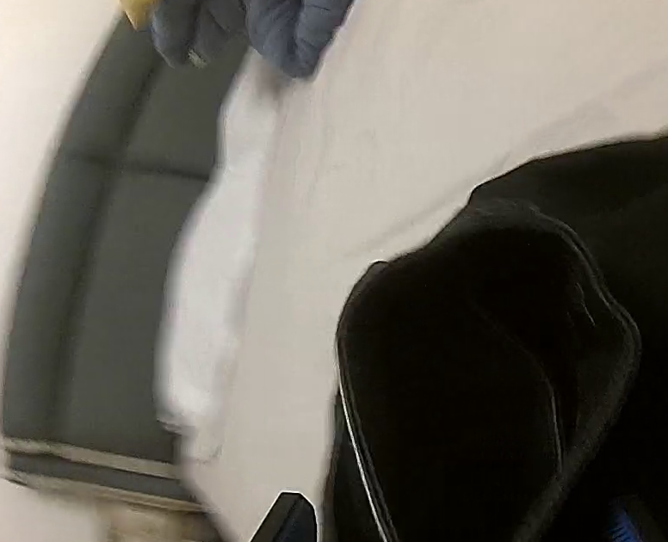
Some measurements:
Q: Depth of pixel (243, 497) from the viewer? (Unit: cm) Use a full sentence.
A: The depth of pixel (243, 497) is 86.3 centimeters.
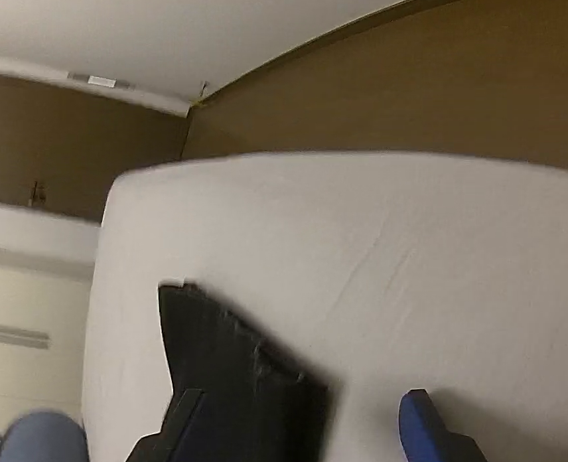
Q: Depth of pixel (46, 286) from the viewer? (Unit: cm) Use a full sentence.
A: The depth of pixel (46, 286) is 264.0 centimeters.
